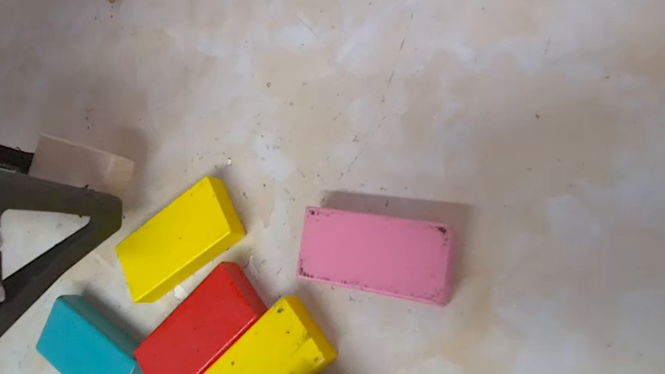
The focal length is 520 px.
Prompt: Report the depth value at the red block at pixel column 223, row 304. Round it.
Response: 23 centimeters.

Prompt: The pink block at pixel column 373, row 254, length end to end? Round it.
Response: 6 centimeters.

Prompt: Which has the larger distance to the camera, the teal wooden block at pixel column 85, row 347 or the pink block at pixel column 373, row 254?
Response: The teal wooden block.

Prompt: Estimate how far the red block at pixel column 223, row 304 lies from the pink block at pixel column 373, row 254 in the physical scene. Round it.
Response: 7 centimeters.

